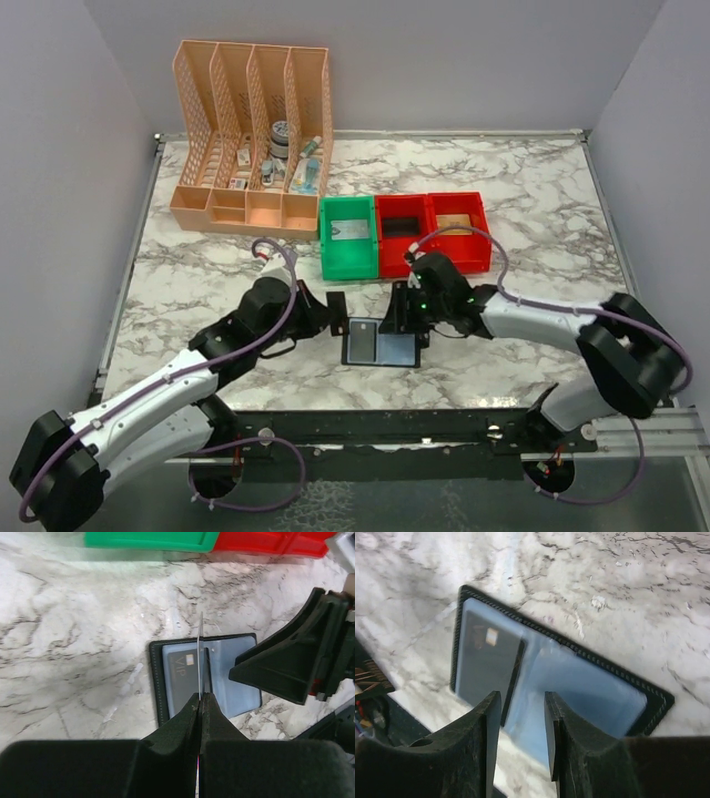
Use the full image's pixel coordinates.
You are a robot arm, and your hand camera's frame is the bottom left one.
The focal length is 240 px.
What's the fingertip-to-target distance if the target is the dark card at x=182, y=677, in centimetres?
about 10.5 cm
